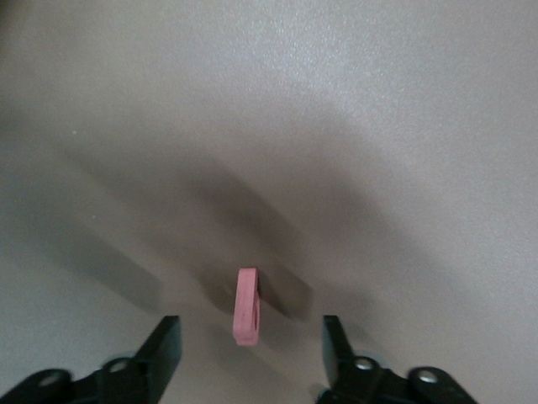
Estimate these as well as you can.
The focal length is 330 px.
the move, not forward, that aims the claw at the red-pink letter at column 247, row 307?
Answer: left: 0.000m / up: 0.019m
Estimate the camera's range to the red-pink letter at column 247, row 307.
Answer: 0.143m
